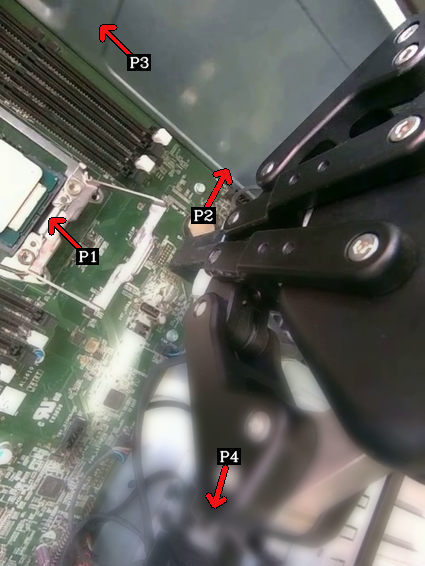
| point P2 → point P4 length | 0.213 m. |
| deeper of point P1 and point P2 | Point P2. |
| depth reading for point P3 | 0.177 m. |
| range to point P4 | 0.069 m. |
